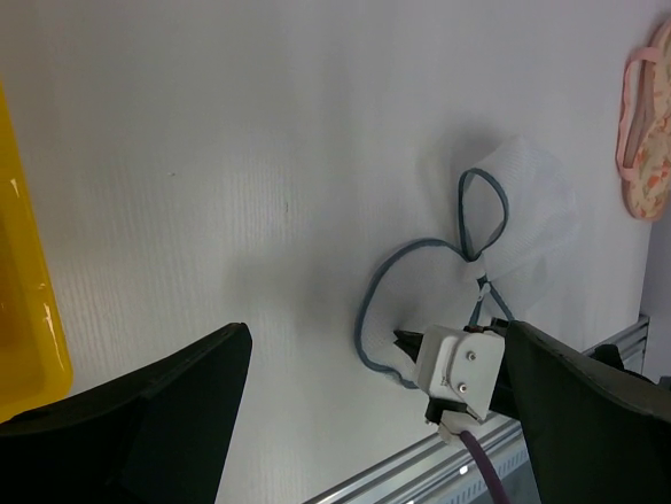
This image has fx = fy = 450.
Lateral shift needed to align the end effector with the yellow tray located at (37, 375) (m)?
From here, 0.167m to the left.
